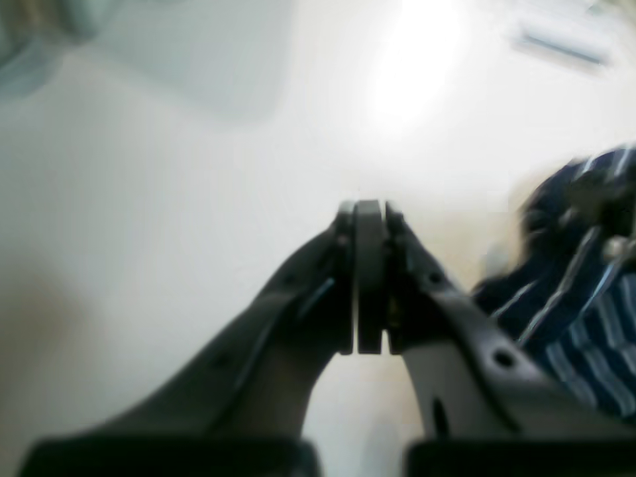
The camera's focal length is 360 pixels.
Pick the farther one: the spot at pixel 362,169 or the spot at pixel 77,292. I'd go with the spot at pixel 362,169.
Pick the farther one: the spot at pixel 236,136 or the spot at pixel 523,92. I'd go with the spot at pixel 523,92.
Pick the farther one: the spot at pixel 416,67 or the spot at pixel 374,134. I'd go with the spot at pixel 416,67.
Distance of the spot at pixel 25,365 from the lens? Roughly 223 mm from the viewpoint.
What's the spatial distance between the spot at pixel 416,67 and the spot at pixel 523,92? approx 153 mm
